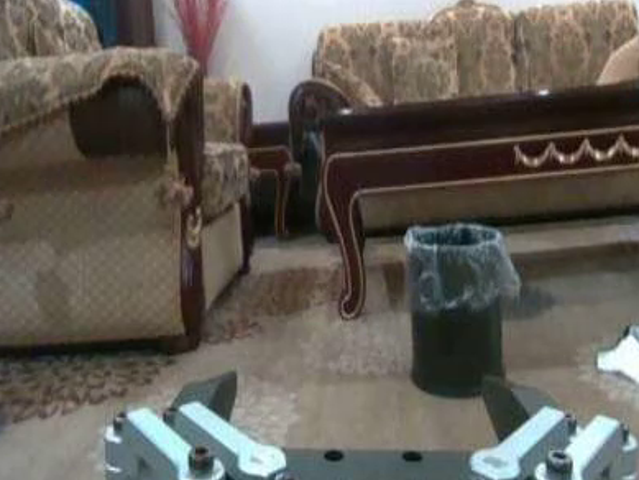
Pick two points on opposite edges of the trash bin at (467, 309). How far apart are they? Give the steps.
Real size ≈ 20.3 cm
Edge pixels: (410, 313), (502, 308)
Size in the image = √((502 - 410)² + (313 - 308)²) = 92 px
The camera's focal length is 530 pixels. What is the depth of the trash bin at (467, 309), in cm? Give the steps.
Distance = focal length · real size / size in the image = 530 · 20.3 / 92 = 116.9 cm
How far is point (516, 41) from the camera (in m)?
3.332
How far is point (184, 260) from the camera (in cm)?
153.5
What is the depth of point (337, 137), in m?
1.665
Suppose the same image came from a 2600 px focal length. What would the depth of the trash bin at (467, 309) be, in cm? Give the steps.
Distance = focal length · real size / size in the image = 2600 · 20.3 / 92 = 573.7 cm
